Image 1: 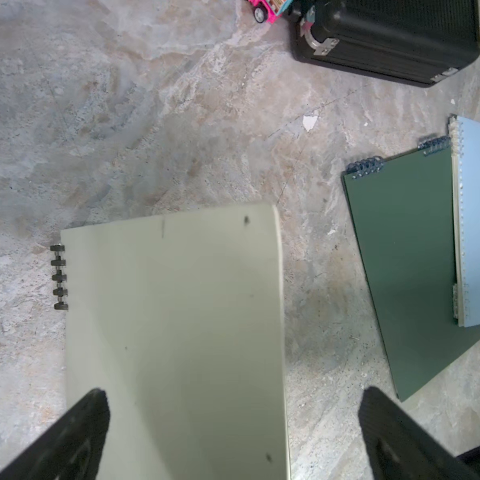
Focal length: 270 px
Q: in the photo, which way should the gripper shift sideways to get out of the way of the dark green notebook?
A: left
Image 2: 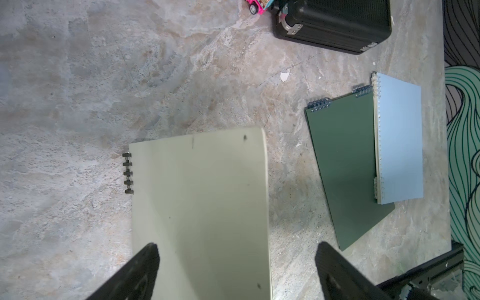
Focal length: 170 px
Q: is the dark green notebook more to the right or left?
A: right
